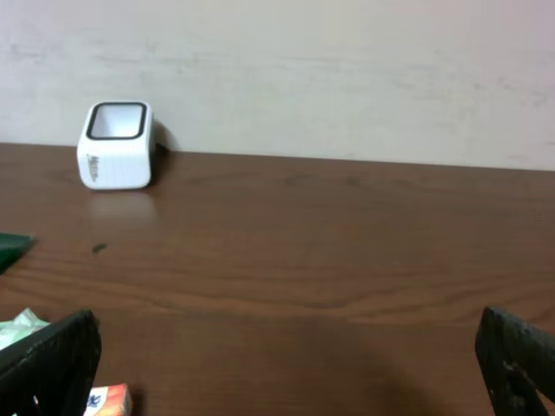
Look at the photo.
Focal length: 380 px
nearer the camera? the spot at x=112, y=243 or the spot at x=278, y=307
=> The spot at x=278, y=307 is the nearer one.
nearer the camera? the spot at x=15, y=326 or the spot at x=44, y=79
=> The spot at x=15, y=326 is the nearer one.
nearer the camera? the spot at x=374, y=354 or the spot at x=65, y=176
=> The spot at x=374, y=354 is the nearer one.
